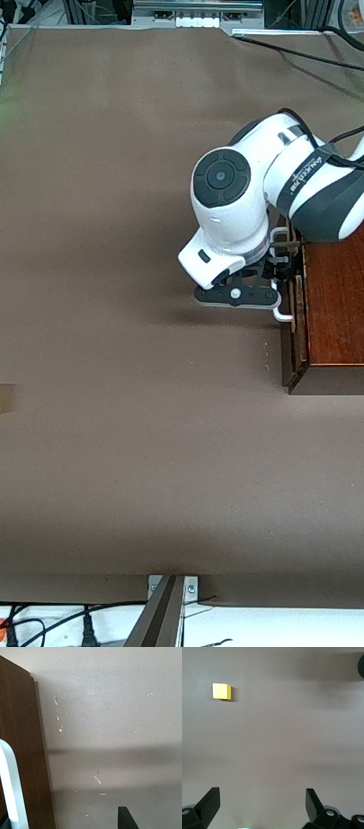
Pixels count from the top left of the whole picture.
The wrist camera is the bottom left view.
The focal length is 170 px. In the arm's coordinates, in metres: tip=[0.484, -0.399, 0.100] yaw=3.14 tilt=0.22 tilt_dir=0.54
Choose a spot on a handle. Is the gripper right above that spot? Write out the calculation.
Handle: pixel (6, 785)
Going straight down, the gripper lands at: (86, 773)
Gap right in the picture ≈ -0.033 m
Gap up in the picture ≈ 0.045 m (measured parallel to the ground, though from here the point appears below the landing spot)
Picture right, in the arm's axes = (cos(yaw), sin(yaw)) = (cos(3.14), sin(3.14)) = (-1.000, 0.002)
Picture up, in the arm's axes = (-sin(yaw), cos(yaw)) = (-0.002, -1.000)
Move = gap right · picture right + gap up · picture up = -0.033 · (-1.000, 0.002) + 0.045 · (-0.002, -1.000) = (0.033, -0.045) m
Target = tip + move = (0.484, -0.399) + (0.033, -0.045) = (0.517, -0.444) m
Length of the move = √(0.033² + (-0.045)²) = 0.056 m
Lined up (within 0.02 m)? 0.056 ≥ 0.02, so no
